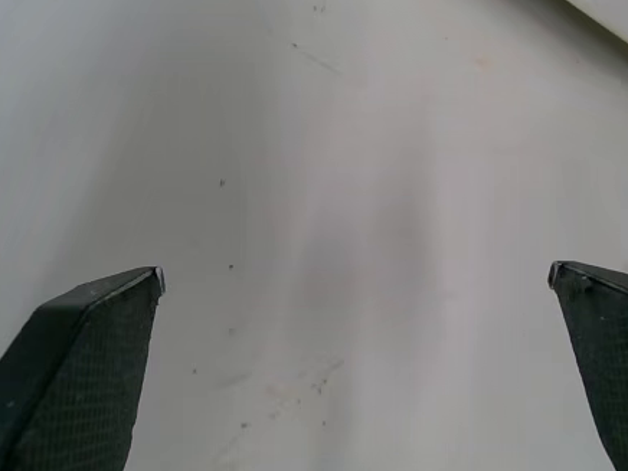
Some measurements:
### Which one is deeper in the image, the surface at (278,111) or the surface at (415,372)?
the surface at (278,111)

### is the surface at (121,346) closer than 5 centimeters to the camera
no

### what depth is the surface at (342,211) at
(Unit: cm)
18.0 centimeters

